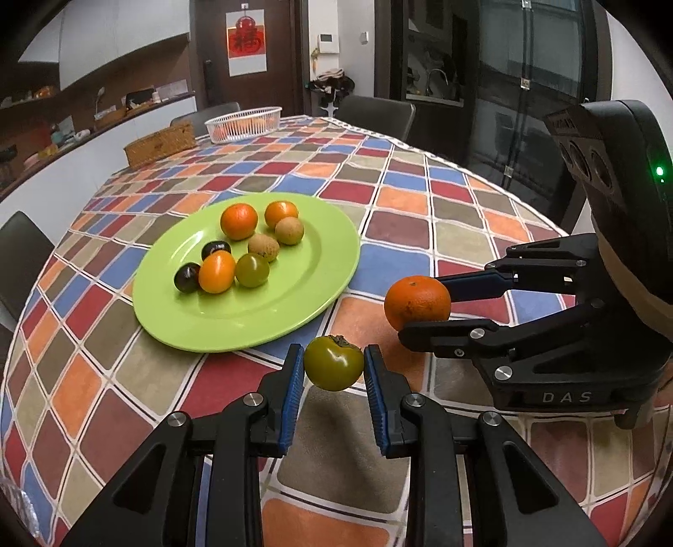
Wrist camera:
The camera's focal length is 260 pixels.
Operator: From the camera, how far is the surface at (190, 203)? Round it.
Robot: 0.35m.
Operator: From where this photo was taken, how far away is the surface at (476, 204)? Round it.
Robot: 0.33m.
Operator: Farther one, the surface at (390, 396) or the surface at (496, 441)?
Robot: The surface at (390, 396).
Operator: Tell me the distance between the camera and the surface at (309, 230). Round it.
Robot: 0.26m.
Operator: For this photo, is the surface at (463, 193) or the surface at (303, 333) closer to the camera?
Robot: The surface at (303, 333).
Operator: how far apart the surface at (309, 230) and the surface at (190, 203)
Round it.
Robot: 0.23m.
